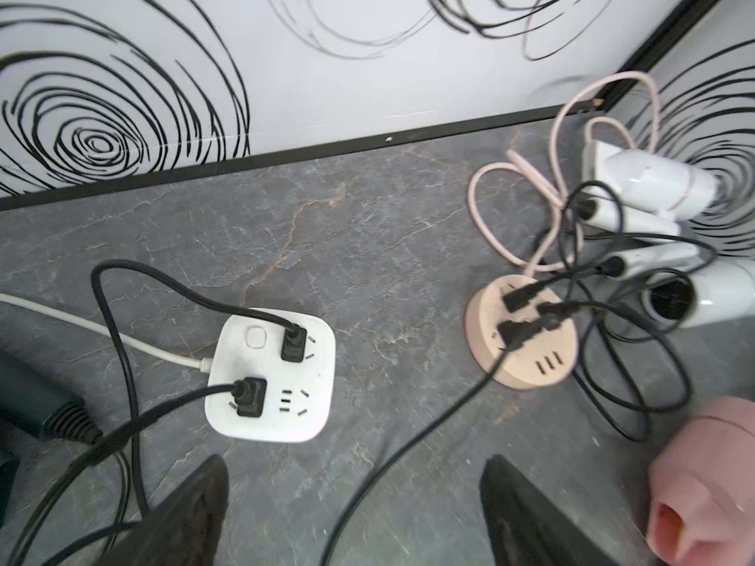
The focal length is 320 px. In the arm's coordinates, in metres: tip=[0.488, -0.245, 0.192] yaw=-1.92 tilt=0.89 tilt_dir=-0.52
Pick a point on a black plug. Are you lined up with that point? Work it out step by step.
Black plug: at (295, 335)
Spot straight below the gripper: (311, 443)
Offset right in the picture ~ -0.020 m
Offset up in the picture ~ 0.077 m
Picture right, in the arm's axes = (cos(yaw), sin(yaw)) = (cos(-1.92), sin(-1.92)) = (-0.342, -0.940)
Picture up, in the arm's axes = (-sin(yaw), cos(yaw)) = (0.940, -0.342)
Move = offset right * picture right + offset up * picture up = -0.020 * (-0.342, -0.940) + 0.077 * (0.940, -0.342) = (0.079, -0.008) m
Goal = tip + move = (0.488, -0.245) + (0.079, -0.008) = (0.567, -0.253) m
Distance to move = sqrt(0.079**2 + (-0.008)**2) = 0.079 m
Lined up (within 0.02 m)? 0.079 >= 0.02, so no
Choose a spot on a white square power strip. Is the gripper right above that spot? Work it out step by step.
White square power strip: at (292, 419)
Spot straight below the gripper: (311, 443)
Offset right in the picture ~ -0.018 m
Offset up in the picture ~ 0.017 m
Picture right, in the arm's axes = (cos(yaw), sin(yaw)) = (cos(-1.92), sin(-1.92)) = (-0.342, -0.940)
Picture up, in the arm's axes = (-sin(yaw), cos(yaw)) = (0.940, -0.342)
Move = offset right * picture right + offset up * picture up = -0.018 * (-0.342, -0.940) + 0.017 * (0.940, -0.342) = (0.022, 0.011) m
Goal = tip + move = (0.488, -0.245) + (0.022, 0.011) = (0.510, -0.234) m
Distance to move = sqrt(0.022**2 + 0.011**2) = 0.025 m
Lined up (within 0.02 m)? 0.025 >= 0.02, so no
